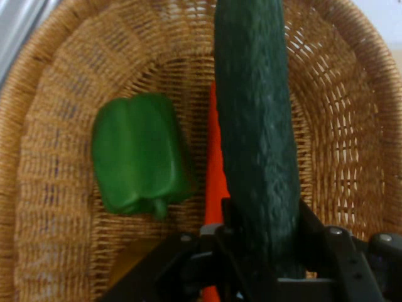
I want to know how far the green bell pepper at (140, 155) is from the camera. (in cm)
Roughly 26.6 cm from the viewpoint.
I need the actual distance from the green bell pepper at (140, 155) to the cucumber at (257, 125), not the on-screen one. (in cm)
Around 14.1 cm.
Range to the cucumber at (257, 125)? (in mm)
The camera is 141 mm from the cucumber at (257, 125).
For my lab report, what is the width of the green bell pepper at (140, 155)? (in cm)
7.0 cm, roughly.
